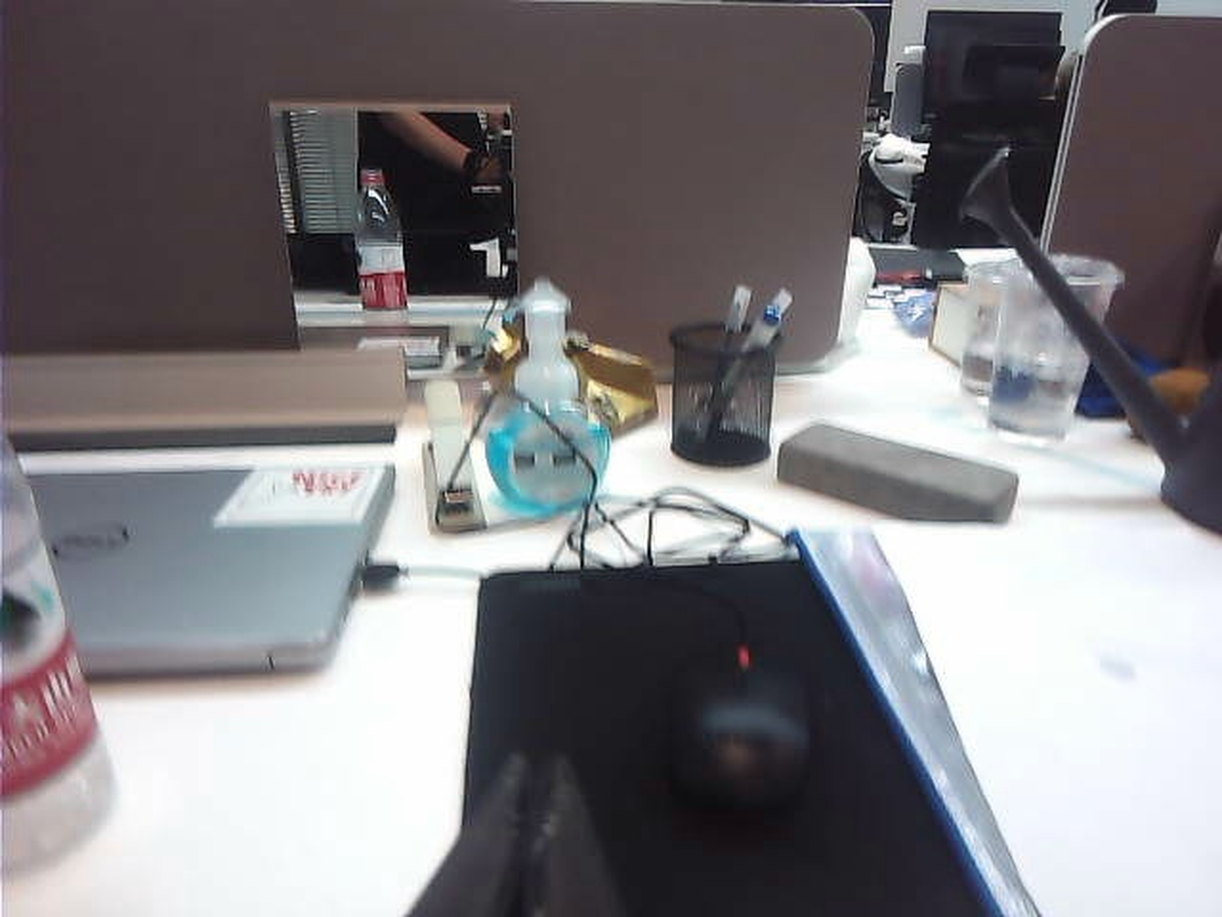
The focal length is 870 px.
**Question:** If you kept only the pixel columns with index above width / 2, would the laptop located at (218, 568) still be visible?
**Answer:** no

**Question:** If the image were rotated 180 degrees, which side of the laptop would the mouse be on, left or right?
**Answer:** left

